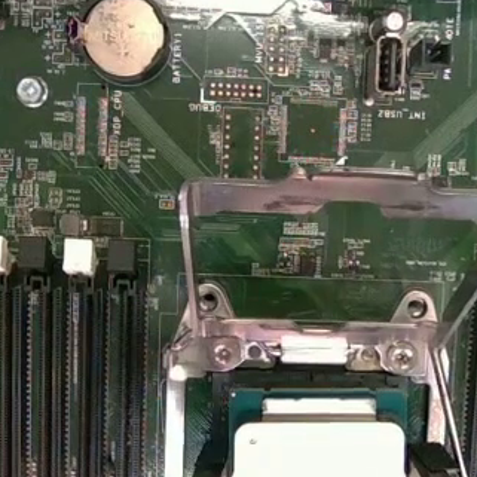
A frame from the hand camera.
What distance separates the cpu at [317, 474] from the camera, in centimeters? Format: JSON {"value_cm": 14.5}
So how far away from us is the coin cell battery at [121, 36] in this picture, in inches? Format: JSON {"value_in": 5.7}
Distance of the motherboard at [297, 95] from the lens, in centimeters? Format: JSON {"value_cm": 15.5}
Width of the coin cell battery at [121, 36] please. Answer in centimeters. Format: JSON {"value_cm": 2.2}
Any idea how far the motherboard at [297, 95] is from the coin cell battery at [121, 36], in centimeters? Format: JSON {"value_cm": 4.7}
